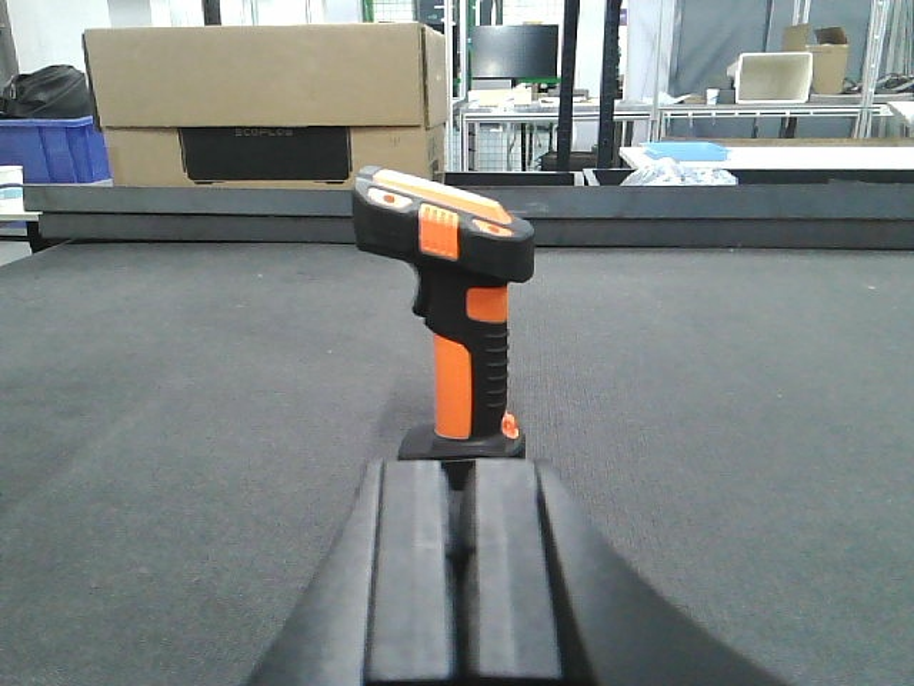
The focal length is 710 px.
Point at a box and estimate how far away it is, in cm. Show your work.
Position in the image: (223, 106)
Edges: (97, 109), (447, 104)
Span in the image = √((447 − 97)² + (109 − 104)²) = 350 px
Real span ≈ 50.0 cm
Distance from the camera = focal length × real span ÷ span in the image = 710 × 50.0 ÷ 350 = 101.4 cm
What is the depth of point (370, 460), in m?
0.454
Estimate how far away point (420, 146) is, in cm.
101.0
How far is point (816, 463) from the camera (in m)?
0.440
